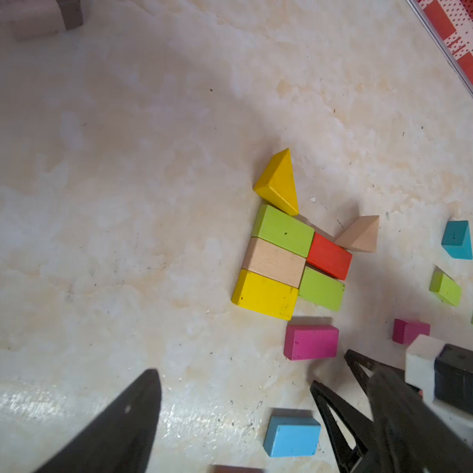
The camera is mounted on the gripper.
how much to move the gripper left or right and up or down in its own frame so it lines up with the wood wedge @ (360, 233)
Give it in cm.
right by 10 cm, down by 4 cm

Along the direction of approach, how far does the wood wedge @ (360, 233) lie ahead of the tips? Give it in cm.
19 cm

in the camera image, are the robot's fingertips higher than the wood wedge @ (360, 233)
no

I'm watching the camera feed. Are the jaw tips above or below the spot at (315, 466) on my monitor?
above

